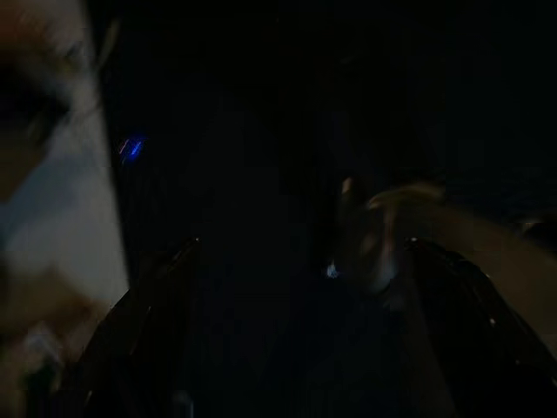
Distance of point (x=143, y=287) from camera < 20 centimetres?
yes
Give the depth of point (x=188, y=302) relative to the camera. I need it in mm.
Roughly 100 millimetres.
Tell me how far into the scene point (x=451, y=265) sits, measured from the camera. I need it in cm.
Around 8.9 centimetres.
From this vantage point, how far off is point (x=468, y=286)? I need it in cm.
8.1 centimetres or so.
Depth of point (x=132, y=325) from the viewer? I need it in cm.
7.1 centimetres or so.
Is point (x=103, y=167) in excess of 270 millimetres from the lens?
yes
